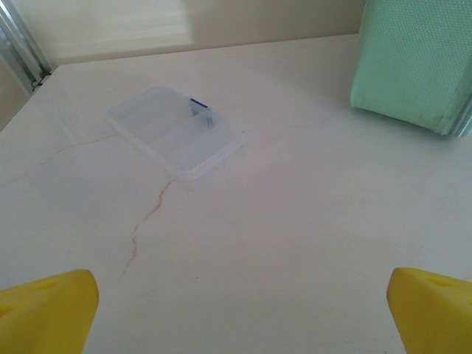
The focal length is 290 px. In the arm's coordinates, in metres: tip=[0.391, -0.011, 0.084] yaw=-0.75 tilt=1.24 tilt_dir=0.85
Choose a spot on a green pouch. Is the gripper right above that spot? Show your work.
Green pouch: at (414, 70)
Going straight down, the gripper lands at: (252, 346)
Offset right in the picture: about 0.115 m
Offset up in the picture: about 0.140 m
Picture right, in the arm's axes = (cos(yaw), sin(yaw)) = (cos(-0.75), sin(-0.75)) = (0.732, -0.682)
Picture up, in the arm's axes = (-sin(yaw), cos(yaw)) = (0.682, 0.732)
Move = offset right * picture right + offset up * picture up = 0.115 * (0.732, -0.682) + 0.140 * (0.682, 0.732) = (0.180, 0.024) m
Goal = tip + move = (0.391, -0.011) + (0.180, 0.024) = (0.571, 0.013) m
Length of the move = sqrt(0.180^2 + 0.024^2) = 0.182 m
Lined up (within 0.02 m)? 0.182 >= 0.02, so no
